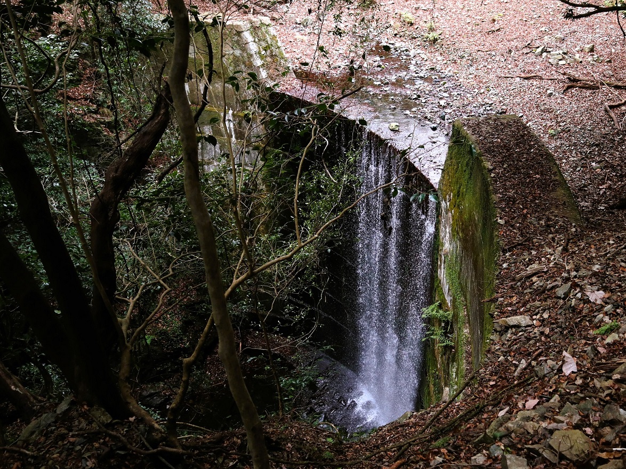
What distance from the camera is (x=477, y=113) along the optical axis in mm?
8641

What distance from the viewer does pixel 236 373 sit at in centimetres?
150

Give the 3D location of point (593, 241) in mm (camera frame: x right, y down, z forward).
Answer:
(2400, 57, 3584)

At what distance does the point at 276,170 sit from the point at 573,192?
5.00 metres

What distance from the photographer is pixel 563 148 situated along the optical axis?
6809 millimetres

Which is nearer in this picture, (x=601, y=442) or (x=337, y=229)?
(x=601, y=442)

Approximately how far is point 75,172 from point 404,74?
8.30m

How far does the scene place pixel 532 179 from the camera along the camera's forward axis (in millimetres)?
4539

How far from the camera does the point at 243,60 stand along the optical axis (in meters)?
11.1

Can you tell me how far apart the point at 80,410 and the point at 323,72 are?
34.2ft

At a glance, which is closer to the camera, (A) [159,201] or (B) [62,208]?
(A) [159,201]

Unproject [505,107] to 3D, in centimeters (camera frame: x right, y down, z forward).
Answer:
(399, -264, 871)

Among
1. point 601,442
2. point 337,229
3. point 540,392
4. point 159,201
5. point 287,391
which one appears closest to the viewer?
point 601,442

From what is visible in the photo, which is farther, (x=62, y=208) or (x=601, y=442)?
(x=62, y=208)

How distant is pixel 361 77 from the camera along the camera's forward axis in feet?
35.9

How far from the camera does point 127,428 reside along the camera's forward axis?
2.43 m

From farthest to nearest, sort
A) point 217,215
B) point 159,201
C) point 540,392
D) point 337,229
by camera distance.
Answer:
point 337,229
point 217,215
point 159,201
point 540,392

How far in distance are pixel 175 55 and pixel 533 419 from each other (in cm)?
240

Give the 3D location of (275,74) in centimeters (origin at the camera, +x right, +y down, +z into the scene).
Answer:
(-99, -421, 1105)

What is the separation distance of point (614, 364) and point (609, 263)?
3.97 feet

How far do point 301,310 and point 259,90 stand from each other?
5.29m

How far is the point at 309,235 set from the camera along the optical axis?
22.5ft

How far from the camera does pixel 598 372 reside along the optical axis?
2.29 metres
